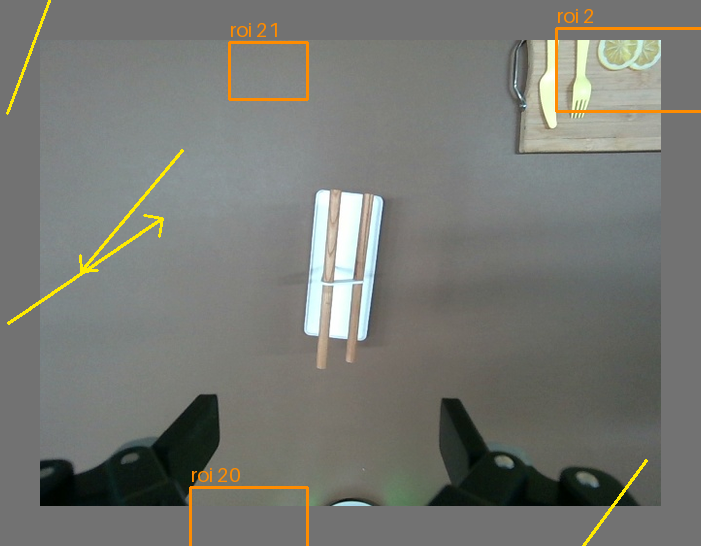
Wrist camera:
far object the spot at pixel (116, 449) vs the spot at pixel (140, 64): spot at pixel (116, 449)
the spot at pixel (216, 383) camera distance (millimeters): 662
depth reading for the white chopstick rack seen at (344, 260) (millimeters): 547
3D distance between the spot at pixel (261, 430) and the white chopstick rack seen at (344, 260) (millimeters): 365
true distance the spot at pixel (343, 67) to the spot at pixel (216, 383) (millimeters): 560
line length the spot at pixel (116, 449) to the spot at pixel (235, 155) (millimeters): 576
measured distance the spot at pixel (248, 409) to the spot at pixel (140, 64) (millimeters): 583
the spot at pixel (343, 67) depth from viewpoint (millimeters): 561
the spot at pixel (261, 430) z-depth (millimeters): 680
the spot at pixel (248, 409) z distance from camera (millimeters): 672
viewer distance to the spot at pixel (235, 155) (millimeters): 586
